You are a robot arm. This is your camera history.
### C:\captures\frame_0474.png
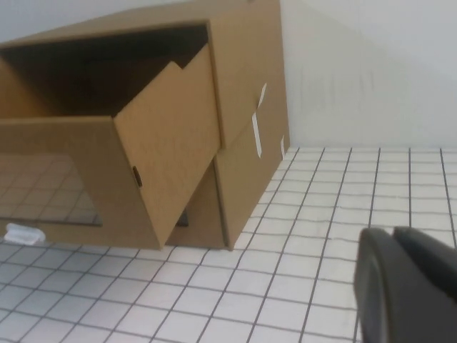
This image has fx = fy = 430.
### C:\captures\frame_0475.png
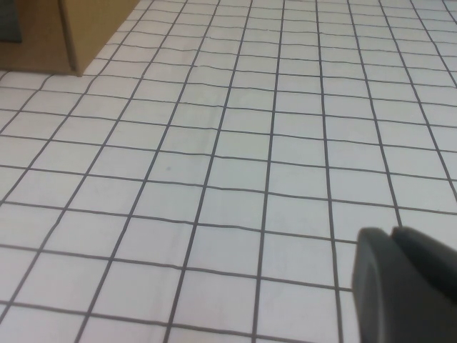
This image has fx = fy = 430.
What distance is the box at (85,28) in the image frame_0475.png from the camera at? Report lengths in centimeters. about 43.7 centimeters
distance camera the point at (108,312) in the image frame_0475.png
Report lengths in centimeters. about 23.7 centimeters
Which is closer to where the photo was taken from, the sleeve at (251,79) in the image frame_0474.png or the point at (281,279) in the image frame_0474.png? the point at (281,279) in the image frame_0474.png
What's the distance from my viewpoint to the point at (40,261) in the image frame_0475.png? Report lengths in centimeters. about 26.3 centimeters
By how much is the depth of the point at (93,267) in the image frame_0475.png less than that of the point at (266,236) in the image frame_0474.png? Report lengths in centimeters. 27.4 centimeters
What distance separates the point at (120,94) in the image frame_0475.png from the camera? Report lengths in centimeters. about 41.0 centimeters
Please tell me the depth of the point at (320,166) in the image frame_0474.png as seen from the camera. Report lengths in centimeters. about 68.7 centimeters
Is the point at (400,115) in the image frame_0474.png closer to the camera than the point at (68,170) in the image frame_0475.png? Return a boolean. false
